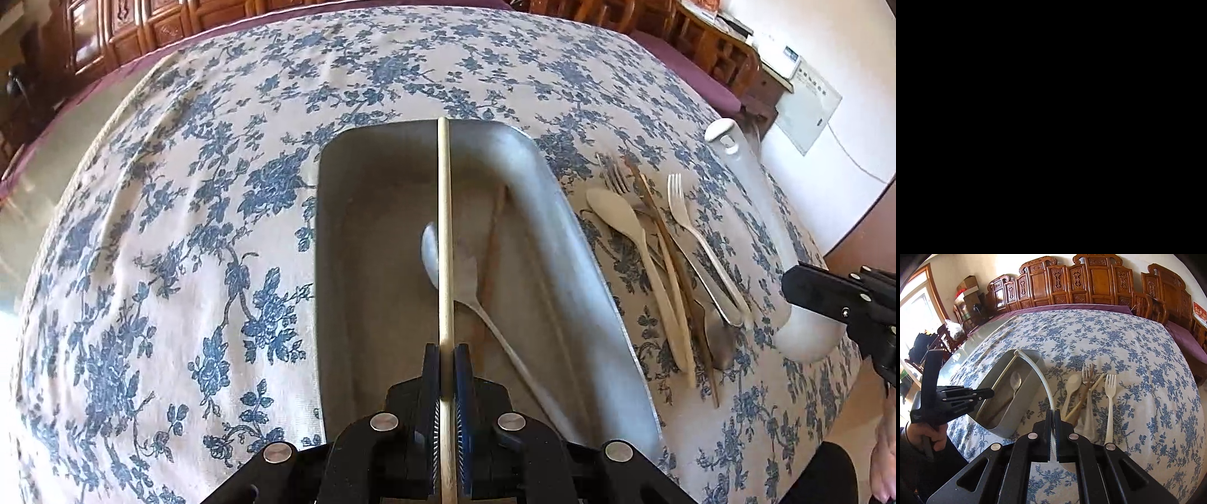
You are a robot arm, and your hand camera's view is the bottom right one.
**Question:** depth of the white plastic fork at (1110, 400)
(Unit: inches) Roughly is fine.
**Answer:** 8 in

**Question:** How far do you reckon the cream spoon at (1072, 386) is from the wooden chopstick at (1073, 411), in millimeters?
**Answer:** 54 mm

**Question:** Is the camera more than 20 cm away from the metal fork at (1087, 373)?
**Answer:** yes

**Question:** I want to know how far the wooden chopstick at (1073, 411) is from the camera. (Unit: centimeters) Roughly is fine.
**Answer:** 21 cm

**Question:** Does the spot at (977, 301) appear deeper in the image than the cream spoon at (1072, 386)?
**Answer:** yes

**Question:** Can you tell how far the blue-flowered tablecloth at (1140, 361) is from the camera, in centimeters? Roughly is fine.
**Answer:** 26 cm

